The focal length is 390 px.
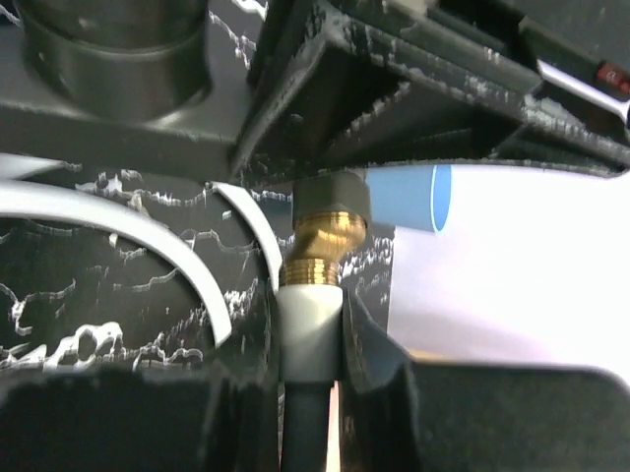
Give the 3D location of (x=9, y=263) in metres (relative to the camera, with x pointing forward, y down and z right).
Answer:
(0.180, 0.011, -0.147)

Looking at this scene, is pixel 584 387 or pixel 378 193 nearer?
pixel 584 387

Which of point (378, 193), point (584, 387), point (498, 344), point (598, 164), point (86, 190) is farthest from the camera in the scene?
point (498, 344)

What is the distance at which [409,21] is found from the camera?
0.067m

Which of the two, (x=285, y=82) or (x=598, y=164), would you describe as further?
(x=598, y=164)

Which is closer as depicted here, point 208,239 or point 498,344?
point 208,239

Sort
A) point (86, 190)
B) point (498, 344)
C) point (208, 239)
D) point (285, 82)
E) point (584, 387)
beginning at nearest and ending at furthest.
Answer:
point (584, 387) → point (285, 82) → point (86, 190) → point (208, 239) → point (498, 344)

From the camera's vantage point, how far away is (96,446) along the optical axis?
37 millimetres

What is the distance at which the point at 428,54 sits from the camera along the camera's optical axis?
0.239 ft

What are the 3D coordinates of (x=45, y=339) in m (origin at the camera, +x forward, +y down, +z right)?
(0.197, 0.052, -0.141)

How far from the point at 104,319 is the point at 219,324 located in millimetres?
88

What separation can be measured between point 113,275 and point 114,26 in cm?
17.1

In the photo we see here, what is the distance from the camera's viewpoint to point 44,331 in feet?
0.645

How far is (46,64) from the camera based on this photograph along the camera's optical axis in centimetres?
10.1

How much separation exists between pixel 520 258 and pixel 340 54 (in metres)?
0.579

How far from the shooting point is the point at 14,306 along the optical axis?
18.4cm

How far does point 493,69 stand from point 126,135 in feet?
0.342

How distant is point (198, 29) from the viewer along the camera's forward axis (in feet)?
0.342

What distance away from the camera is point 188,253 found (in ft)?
0.848

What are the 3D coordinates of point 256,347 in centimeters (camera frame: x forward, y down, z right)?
(9.0, 2.5, -1.5)

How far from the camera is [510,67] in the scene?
0.077 m

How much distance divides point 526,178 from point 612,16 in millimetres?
556
